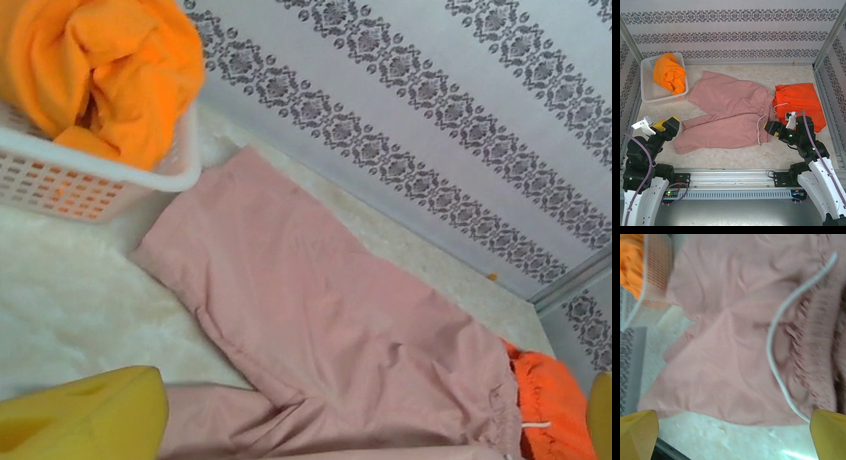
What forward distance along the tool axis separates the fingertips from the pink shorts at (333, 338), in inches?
13.5 in
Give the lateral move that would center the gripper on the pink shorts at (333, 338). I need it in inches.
left: 1.9 in
